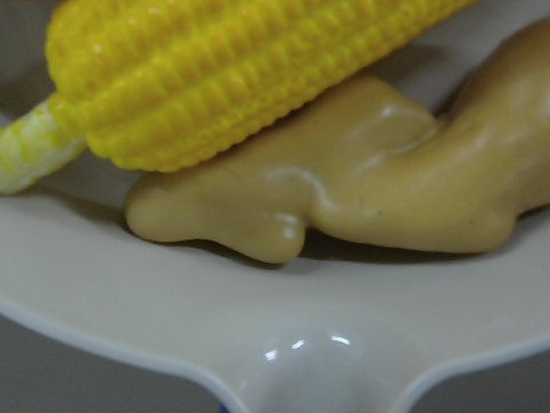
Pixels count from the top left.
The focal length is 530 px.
- From the spot at pixel (194, 366), how far is the spot at pixel (317, 160) in mm?
- 58 mm
- Let me know the depth of the spot at pixel (5, 108). Use mm.
- 152 mm
- Distance from camera to the spot at pixel (317, 160) minus distance to the spot at pixel (194, 366): what is it in mm?
- 22 mm
- Distance of the spot at pixel (341, 206) from the lens in mm?
- 135 mm
- Between the spot at pixel (5, 108) and the spot at pixel (96, 233), how far is it in mm?
- 49 mm
- What's the depth of the spot at pixel (96, 233) in this frame in mm?
- 141 mm
- Is the camera more than 100 mm away from the spot at pixel (448, 296)? (Y/N)
- Y
- Estimate how far the spot at pixel (530, 83) lies from the spot at pixel (448, 296) in the physical scene. Use mm.
- 57 mm
